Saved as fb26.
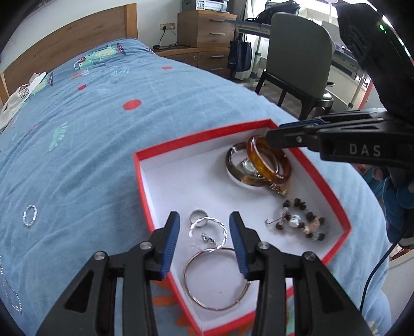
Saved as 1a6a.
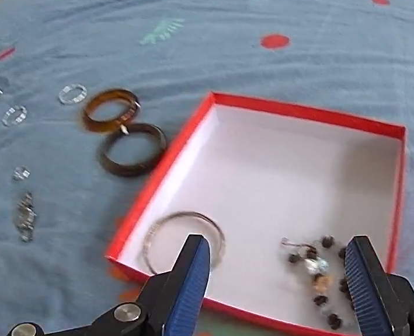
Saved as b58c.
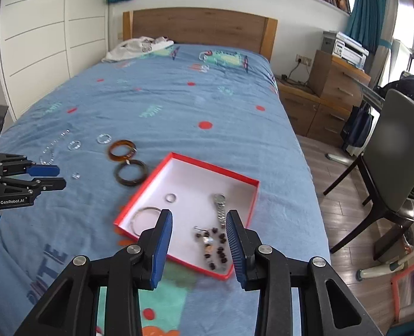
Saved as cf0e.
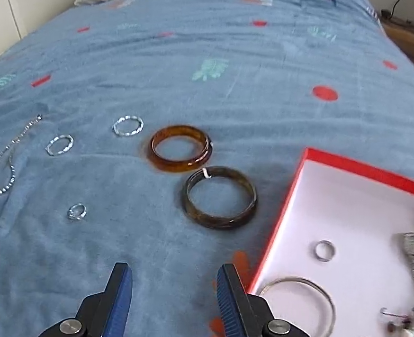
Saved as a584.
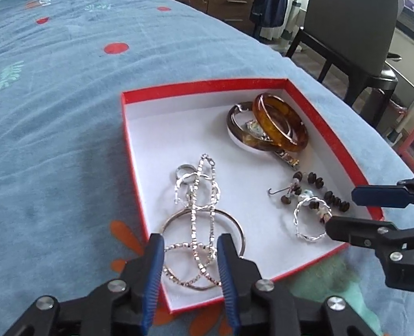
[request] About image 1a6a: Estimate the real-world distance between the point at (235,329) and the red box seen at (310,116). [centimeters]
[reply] 21.1
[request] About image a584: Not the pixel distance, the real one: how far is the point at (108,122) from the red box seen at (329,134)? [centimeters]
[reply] 24.1
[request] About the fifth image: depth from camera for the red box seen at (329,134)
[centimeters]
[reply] 23.8
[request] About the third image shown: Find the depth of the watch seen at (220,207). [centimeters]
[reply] 35.1
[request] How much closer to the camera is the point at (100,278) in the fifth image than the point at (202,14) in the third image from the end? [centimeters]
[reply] 111.8
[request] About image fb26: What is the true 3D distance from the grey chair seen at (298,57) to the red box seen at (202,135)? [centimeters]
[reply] 83.2
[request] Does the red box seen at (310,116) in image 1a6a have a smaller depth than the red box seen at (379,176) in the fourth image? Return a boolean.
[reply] False
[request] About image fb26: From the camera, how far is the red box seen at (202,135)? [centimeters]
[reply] 19.8
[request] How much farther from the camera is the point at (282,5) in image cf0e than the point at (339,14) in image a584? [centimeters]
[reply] 22.5
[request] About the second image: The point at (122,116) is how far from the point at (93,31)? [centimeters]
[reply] 31.3
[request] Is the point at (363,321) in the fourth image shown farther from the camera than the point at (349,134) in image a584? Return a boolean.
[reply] False
